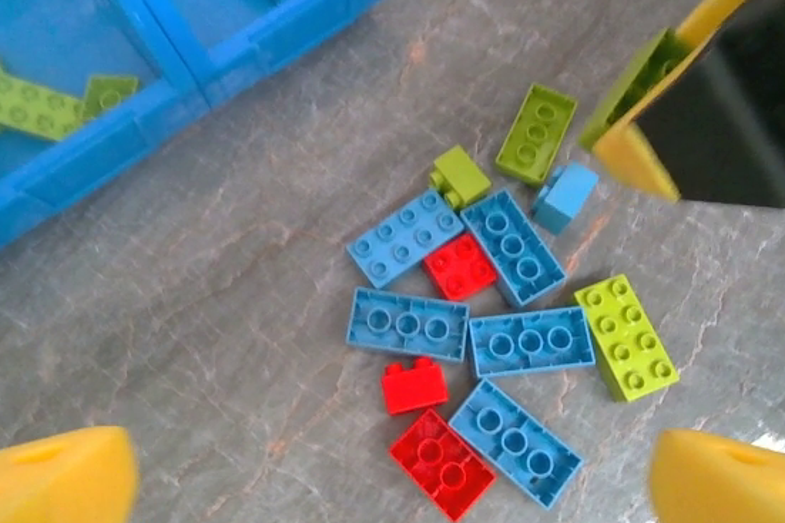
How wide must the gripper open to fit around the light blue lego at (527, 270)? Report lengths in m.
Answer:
0.030 metres.
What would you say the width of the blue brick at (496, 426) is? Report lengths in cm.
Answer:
3.1 centimetres.
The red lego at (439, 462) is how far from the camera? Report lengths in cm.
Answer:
28.5 centimetres.
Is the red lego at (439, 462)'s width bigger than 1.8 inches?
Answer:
No.
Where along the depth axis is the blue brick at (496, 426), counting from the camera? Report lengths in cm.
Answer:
29.3 centimetres.
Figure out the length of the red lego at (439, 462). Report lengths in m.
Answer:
0.048 metres.
